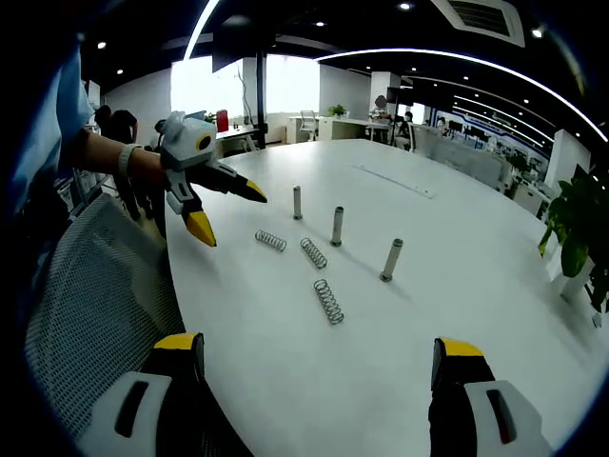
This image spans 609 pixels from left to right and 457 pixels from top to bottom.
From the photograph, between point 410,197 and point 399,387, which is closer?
point 399,387

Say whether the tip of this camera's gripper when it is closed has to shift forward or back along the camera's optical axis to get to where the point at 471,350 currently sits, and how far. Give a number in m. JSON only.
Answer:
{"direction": "back", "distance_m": 0.059}

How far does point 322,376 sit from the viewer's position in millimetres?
147

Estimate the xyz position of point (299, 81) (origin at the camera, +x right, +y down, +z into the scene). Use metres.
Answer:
(-0.321, -3.814, 3.660)

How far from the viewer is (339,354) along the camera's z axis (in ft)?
0.54

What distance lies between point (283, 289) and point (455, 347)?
0.18 m

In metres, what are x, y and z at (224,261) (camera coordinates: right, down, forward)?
(-0.122, 0.026, 0.259)

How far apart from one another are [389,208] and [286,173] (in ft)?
0.98

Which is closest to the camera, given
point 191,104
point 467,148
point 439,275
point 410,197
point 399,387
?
point 399,387

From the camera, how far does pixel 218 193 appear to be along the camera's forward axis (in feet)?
1.44

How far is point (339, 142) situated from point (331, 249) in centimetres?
90.4

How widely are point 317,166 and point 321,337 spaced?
536 millimetres

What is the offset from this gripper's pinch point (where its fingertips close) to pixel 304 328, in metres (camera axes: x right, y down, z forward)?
(-0.013, 0.023, 0.061)

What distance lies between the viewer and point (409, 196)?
0.45 metres

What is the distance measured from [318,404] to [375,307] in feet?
0.39

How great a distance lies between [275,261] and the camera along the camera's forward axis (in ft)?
0.86

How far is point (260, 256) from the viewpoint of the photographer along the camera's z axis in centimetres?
26.9

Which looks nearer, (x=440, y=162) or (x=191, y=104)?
(x=440, y=162)

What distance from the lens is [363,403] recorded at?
0.412 ft

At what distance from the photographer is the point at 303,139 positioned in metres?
4.16

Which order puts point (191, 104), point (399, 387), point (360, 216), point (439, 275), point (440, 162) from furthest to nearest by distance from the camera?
point (191, 104), point (440, 162), point (360, 216), point (439, 275), point (399, 387)

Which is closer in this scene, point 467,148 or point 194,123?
point 194,123

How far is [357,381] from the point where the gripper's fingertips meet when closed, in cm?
7.0

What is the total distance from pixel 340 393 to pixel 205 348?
0.13 meters

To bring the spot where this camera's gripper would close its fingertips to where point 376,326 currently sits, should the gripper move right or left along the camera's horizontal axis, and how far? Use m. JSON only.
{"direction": "right", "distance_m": 0.061}

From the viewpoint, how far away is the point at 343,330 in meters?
0.18

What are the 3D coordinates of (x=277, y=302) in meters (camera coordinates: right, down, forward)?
(-0.038, 0.065, 0.211)
